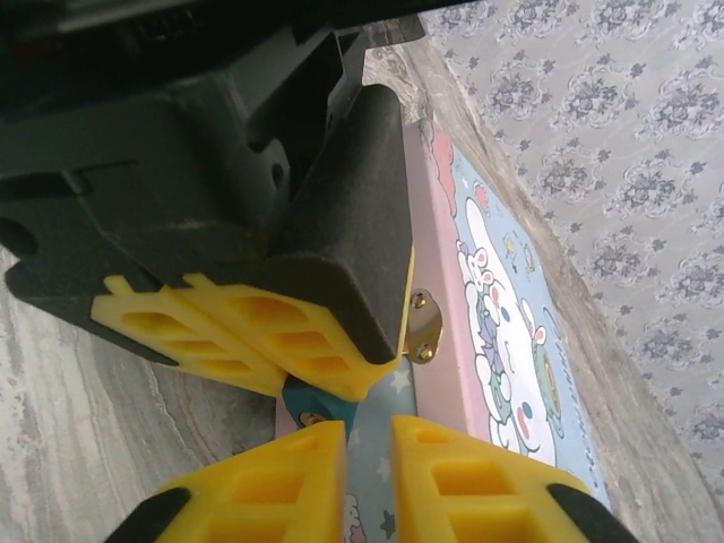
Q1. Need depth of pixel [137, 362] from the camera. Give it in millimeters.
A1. About 157 millimeters.

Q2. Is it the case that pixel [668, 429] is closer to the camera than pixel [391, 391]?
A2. No.

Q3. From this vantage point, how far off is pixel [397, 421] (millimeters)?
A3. Its depth is about 87 millimeters.

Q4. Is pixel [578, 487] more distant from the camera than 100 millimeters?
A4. No.

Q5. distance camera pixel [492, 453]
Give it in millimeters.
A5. 74 millimeters, roughly.

